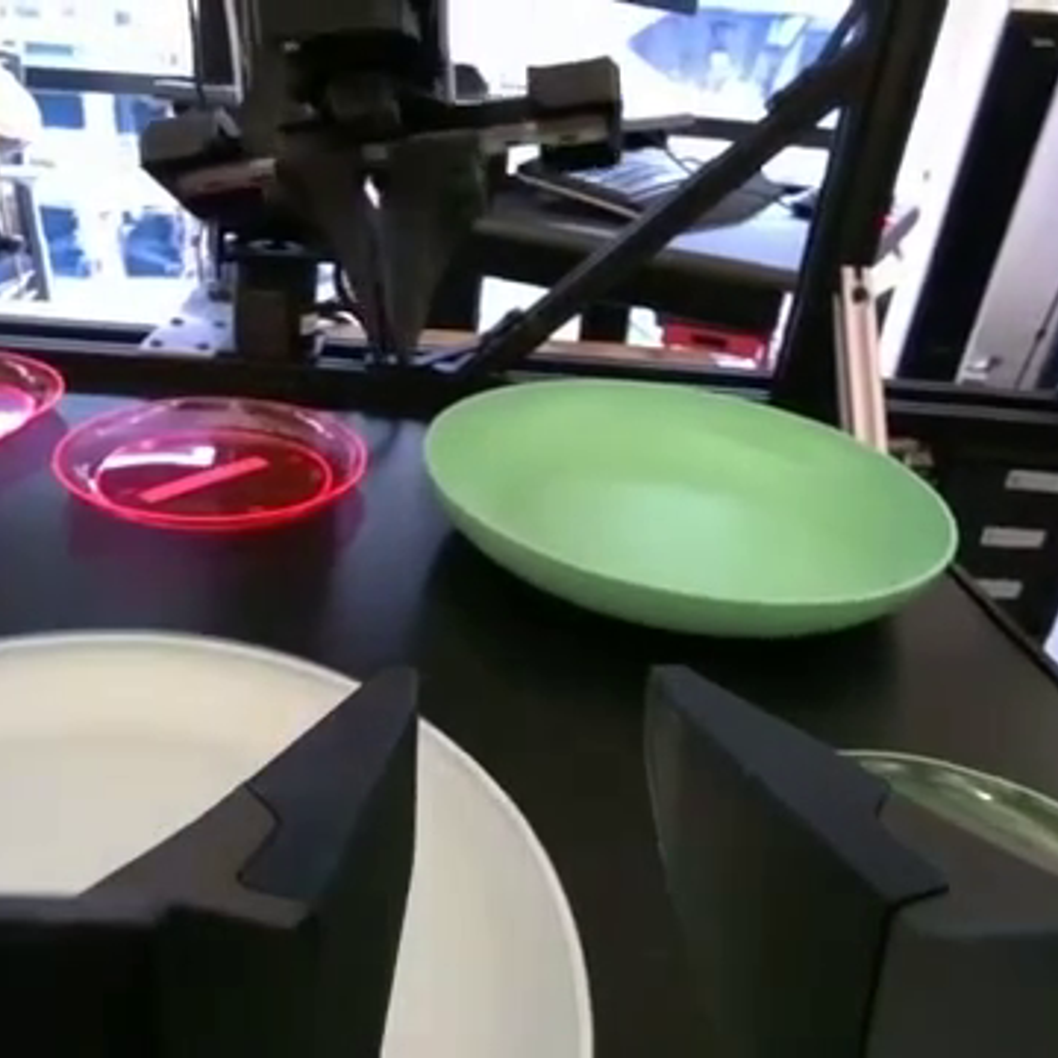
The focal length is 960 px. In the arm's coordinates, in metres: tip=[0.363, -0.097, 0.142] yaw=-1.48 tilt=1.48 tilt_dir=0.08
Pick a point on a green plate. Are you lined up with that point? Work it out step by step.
Green plate: pixel (671, 501)
Going straight down, the gripper lands: below the image
Error right in the image ≈ 0.126 m
Error up in the image ≈ 0.379 m
Image right, in the arm's axes = (cos(yaw), sin(yaw)) = (cos(-1.48), sin(-1.48)) = (0.091, -0.996)
Image up, in the arm's axes = (-sin(yaw), cos(yaw)) = (0.996, 0.091)
Move = error right · image right + error up · image up = 0.126 · (0.091, -0.996) + 0.379 · (0.996, 0.091) = (0.389, -0.091) m
New position = tip + move = (0.363, -0.097) + (0.389, -0.091) = (0.752, -0.188) m
Distance to move = √(0.389² + (-0.091)²) = 0.400 m
Lined up (within 0.02 m)? 0.400 ≥ 0.02, so no
